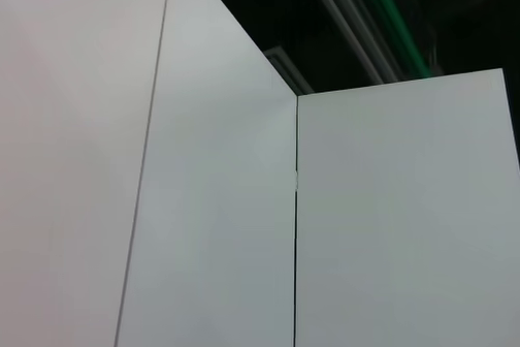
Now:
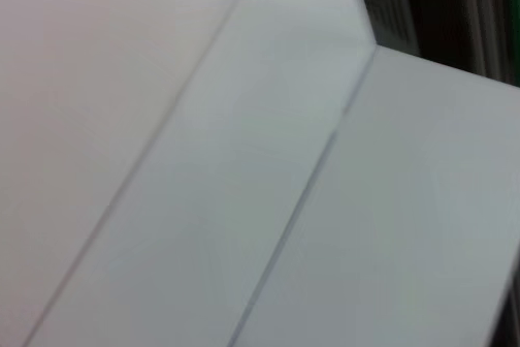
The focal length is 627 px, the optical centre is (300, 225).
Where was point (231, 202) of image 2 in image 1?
[239, 301]
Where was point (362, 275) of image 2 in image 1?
[400, 319]
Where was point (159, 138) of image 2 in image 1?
[143, 263]
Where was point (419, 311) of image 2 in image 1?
[475, 330]
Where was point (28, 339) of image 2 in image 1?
out of view
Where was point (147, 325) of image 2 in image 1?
out of view
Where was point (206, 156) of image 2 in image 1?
[196, 263]
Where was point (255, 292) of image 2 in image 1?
out of view
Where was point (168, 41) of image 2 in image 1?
[113, 159]
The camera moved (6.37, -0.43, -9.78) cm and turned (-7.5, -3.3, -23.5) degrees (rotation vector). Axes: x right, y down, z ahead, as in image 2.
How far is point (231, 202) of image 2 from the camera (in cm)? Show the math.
In image 1: (239, 301)
Lens distortion: small
Corrected for the turn = (239, 301) rotated by (7.5, 3.3, 23.5) degrees = (266, 198)
Shift in x = 266 - 231 = 35 px
Pixels from centre = 266 - 300 = -34 px
Depth = (focal length · move right - pixels from centre · move ahead) / shift = (627 · 6.37 - (-34) · (-9.78)) / 35 = (3993.99 - 332.52) / 35 = 3661.47 / 35 = 104.6 cm
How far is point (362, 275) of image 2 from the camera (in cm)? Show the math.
In image 1: (400, 319)
Lens distortion: small
Corrected for the turn = (400, 319) rotated by (7.5, 3.3, 23.5) degrees = (405, 278)
Shift in x = 405 - 362 = 43 px
Pixels from centre = 405 - 300 = 105 px
Depth = (focal length · move right - pixels from centre · move ahead) / shift = (627 · 6.37 - 105 · (-9.78)) / 43 = (3993.99 - (-1026.9)) / 43 = 5020.89 / 43 = 116.8 cm
